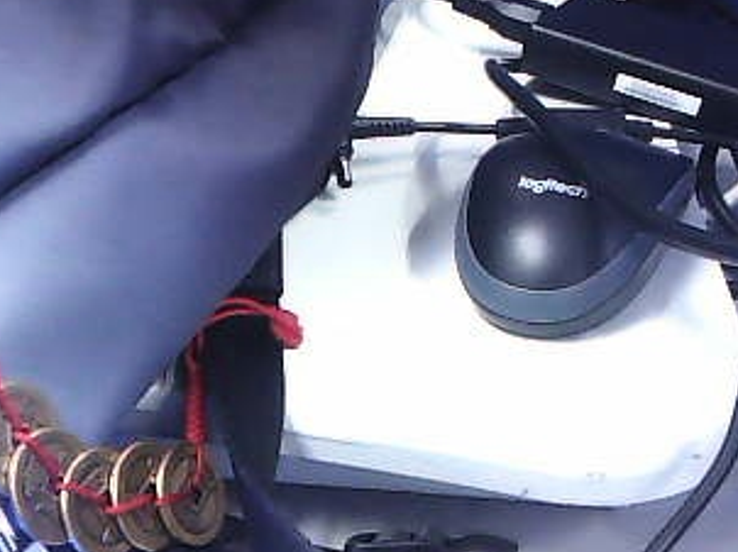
[request] At what distance from the camera does the dark mouse at 568,225 appear, in metres? Tell me briefly.
[reply] It's 0.31 m away.
[request] Tell me the distance from the camera to the spot at 555,333. Report lengths in metres. Tell me briefly.
[reply] I'd estimate 0.31 m.
[request] How far would I have to move to get from the spot at 384,372 to the dark mouse at 568,225 in a straight line, in metres? Tell me briefly.
[reply] ~0.07 m
[request] What's the depth to the black power brick at 690,67, in metres? Tell me briefly.
[reply] Close to 0.43 m.
[request] What's the depth of the spot at 384,372 in this frame, in metres? Tell me briefly.
[reply] The depth is 0.30 m.
[request] Let me know whether the spot at 636,404 is farther from the camera than 0.7 m.
[reply] no
[request] The spot at 409,313: less than 0.1 m from camera?
[reply] no
[request] So how far away from us is the spot at 397,409 in this picture, in metres? Tell me briefly.
[reply] I'd estimate 0.29 m.
